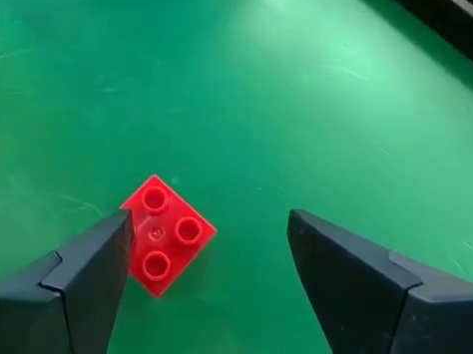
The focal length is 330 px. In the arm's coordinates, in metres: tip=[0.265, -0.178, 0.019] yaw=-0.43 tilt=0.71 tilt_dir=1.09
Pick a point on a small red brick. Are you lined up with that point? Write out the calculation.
Small red brick: at (168, 232)
Spot straight below the gripper: (216, 234)
Error right in the picture: about -0.017 m
Error up in the picture: about 0.000 m
Picture right, in the arm's axes = (cos(yaw), sin(yaw)) = (cos(-0.43), sin(-0.43)) = (0.909, -0.417)
Picture up, in the arm's axes = (-sin(yaw), cos(yaw)) = (0.417, 0.909)
Move = error right * picture right + error up * picture up = -0.017 * (0.909, -0.417) + 0.000 * (0.417, 0.909) = (-0.015, 0.007) m
New position = tip + move = (0.265, -0.178) + (-0.015, 0.007) = (0.250, -0.171) m
Distance to move = sqrt((-0.015)^2 + 0.007^2) = 0.017 m
Lined up (within 0.02 m)? 0.017 < 0.02, so yes
